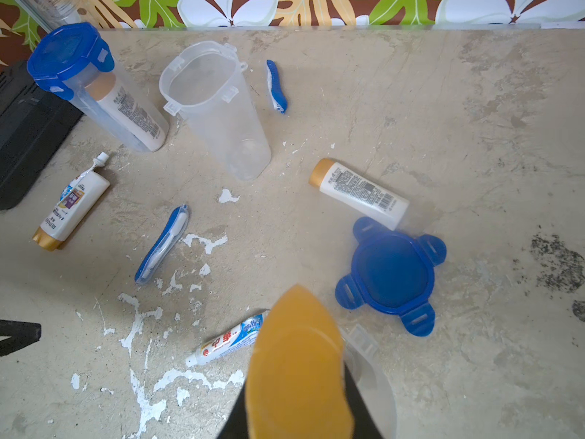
Q: Verify: point (565, 402) has smaller depth from the camera than point (267, 410). (yes/no)
A: no
Q: From where the camera sits, does point (256, 297) lie nearer than point (35, 20)? (yes/no)
A: yes
Q: What is the distance between the camera and point (459, 112)?
A: roughly 13 inches
Q: From where this photo was taken, how far away is point (188, 32)?
A: roughly 20 inches
Q: I need to know if point (60, 342) is closer than 20 inches to the camera. (yes/no)
A: yes
Q: What's the distance between point (459, 112) and point (565, 402)?
A: roughly 12 inches
Q: Between point (35, 20) and point (60, 342), what's the distance?
A: roughly 28 inches
